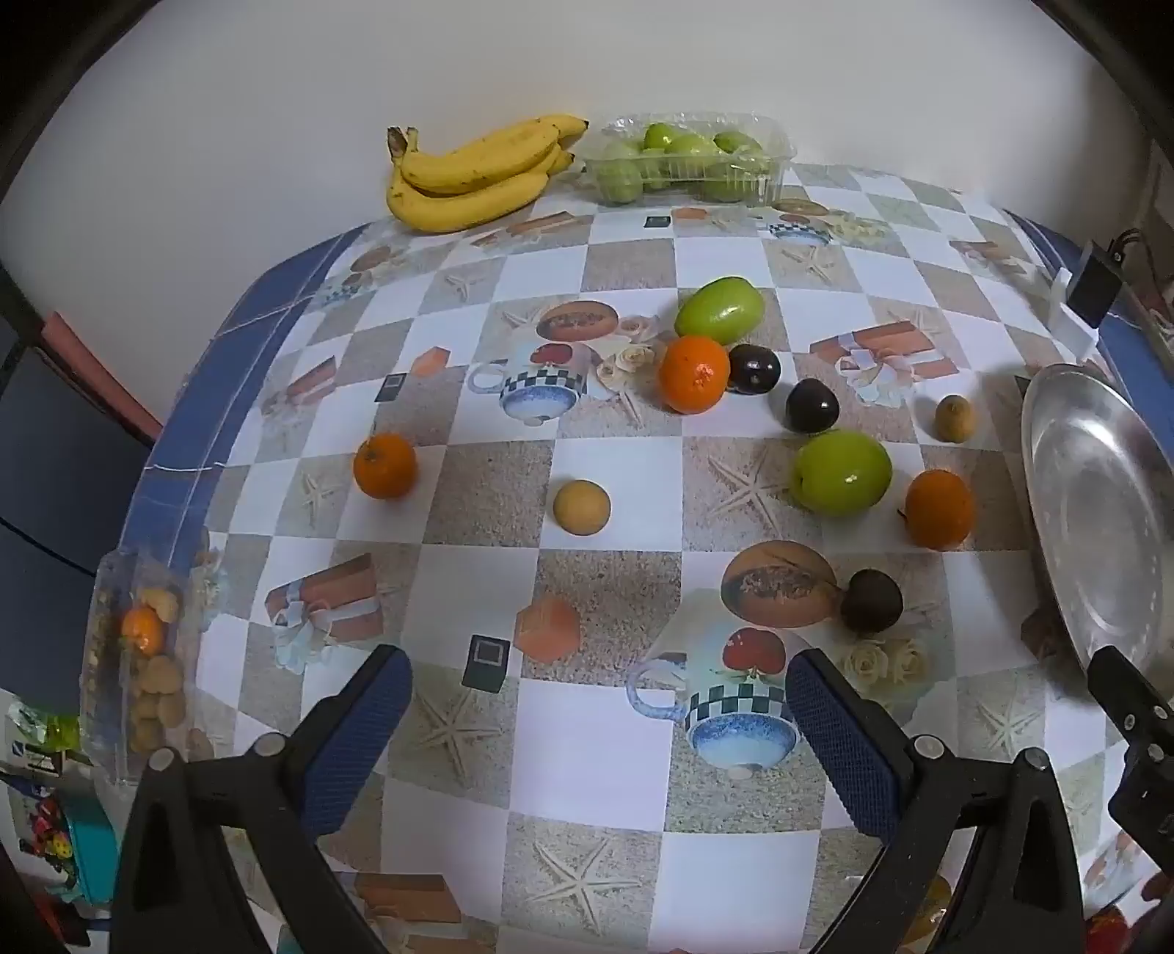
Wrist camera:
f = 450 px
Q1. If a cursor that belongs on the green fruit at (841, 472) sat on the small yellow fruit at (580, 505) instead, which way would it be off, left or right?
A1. Left.

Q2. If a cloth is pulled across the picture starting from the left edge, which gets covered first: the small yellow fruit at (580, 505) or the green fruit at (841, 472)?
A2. The small yellow fruit.

